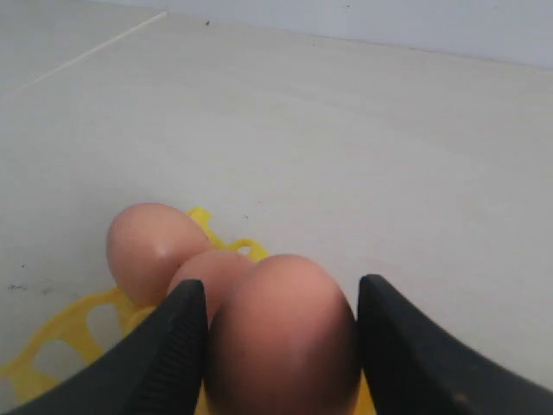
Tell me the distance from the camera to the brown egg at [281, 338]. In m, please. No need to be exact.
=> 0.10 metres
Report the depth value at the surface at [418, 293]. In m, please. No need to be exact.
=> 0.20 metres
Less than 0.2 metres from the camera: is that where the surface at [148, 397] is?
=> yes
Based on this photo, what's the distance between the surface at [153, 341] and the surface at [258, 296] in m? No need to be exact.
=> 0.03 metres
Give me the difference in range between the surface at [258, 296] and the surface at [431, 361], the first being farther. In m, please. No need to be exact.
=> 0.03 metres
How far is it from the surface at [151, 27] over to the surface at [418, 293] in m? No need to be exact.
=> 0.54 metres
